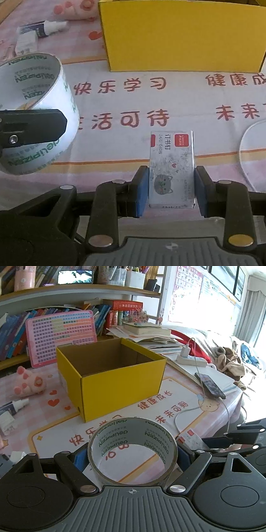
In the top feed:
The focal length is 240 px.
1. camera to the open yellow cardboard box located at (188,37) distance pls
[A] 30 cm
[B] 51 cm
A
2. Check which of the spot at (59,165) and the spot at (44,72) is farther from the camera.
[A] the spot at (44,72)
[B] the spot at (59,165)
B
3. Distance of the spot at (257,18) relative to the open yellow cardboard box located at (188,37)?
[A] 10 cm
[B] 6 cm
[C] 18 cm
A
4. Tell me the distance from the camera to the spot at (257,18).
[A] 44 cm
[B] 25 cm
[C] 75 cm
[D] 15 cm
B
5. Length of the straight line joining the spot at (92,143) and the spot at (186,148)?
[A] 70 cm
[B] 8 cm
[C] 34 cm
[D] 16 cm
D
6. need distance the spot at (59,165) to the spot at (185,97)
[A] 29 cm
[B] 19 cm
B
